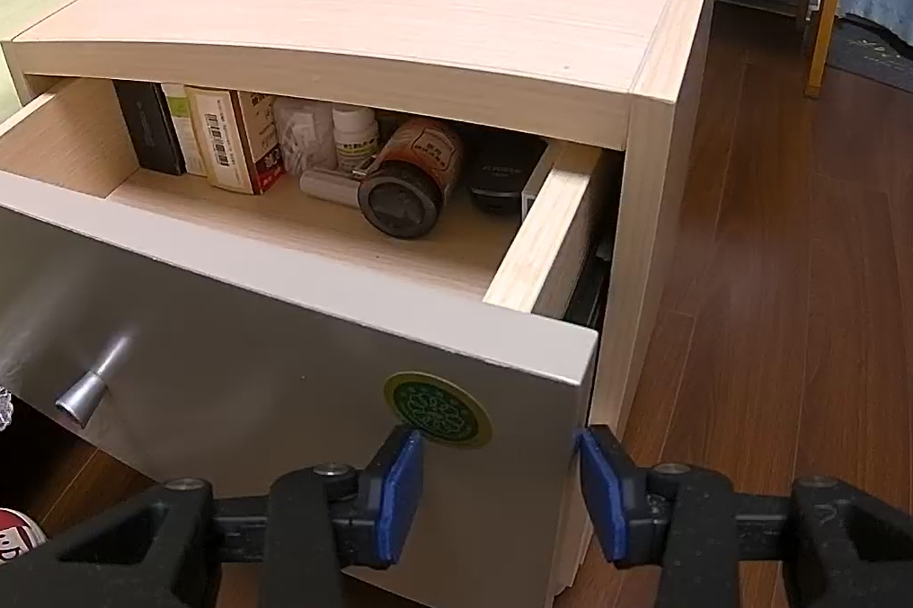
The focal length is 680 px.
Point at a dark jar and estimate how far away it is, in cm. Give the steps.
Location: (412, 180)
Endpoints: (376, 158), (449, 195)
Apparent size = √((449 - 376)² + (195 - 158)²) = 82 px
Real size ≈ 4.4 cm
Distance from the camera = focal length × real size / apparent size = 680 × 4.4 / 82 = 36.5 cm
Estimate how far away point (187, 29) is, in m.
0.288
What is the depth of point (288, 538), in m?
0.076
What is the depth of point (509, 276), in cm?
21.6
